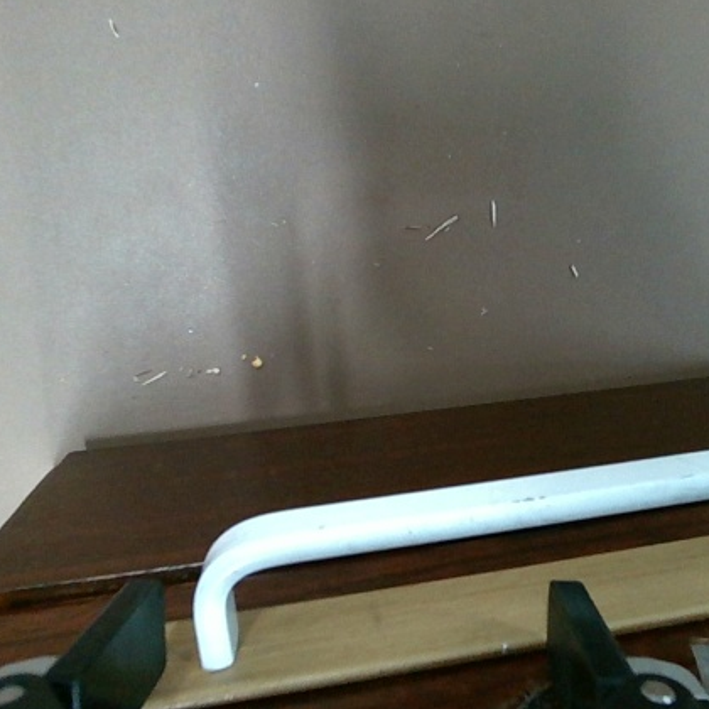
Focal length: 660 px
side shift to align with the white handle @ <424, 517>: Right 1.6 centimeters
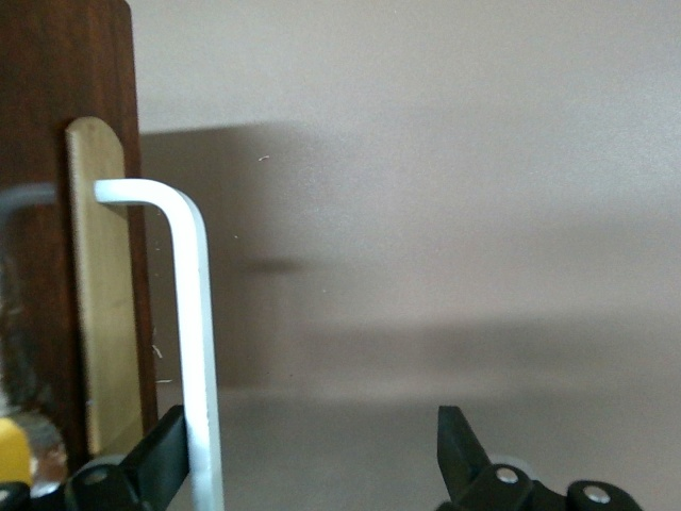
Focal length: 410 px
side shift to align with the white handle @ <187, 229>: Left 4.0 centimeters
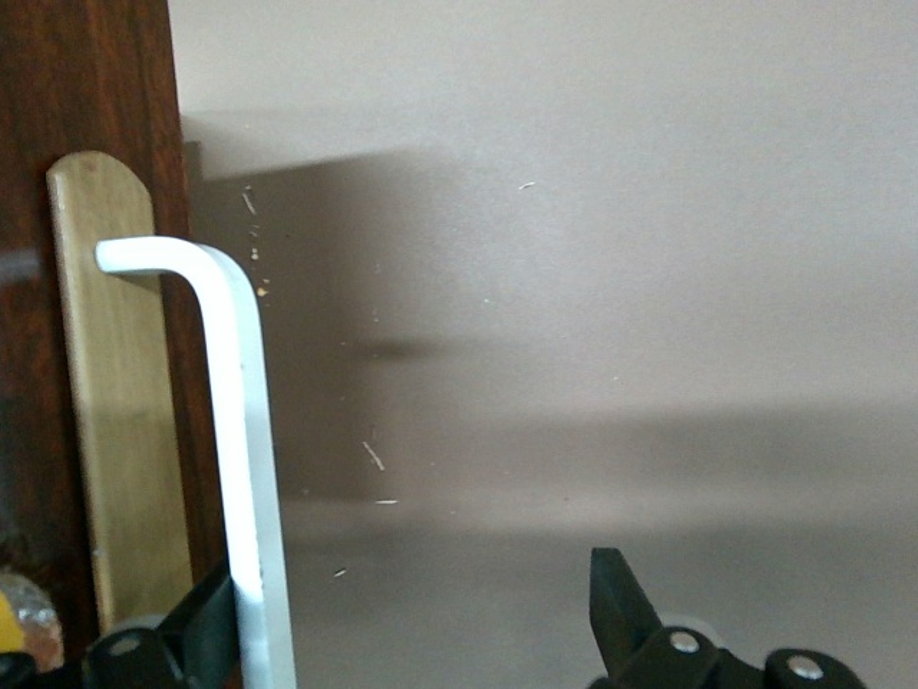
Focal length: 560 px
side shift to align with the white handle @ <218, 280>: Left 4.4 centimeters
